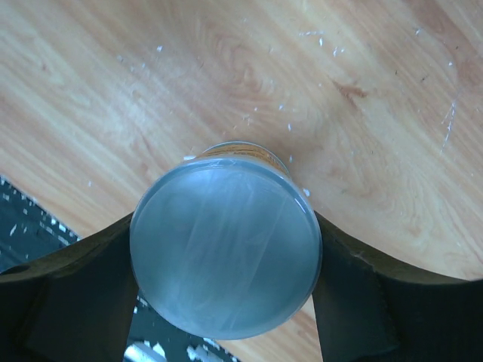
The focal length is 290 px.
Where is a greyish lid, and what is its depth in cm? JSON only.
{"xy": [225, 250], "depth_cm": 10.3}
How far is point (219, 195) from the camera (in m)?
0.102
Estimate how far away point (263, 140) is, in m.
0.195
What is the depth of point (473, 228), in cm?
21.0
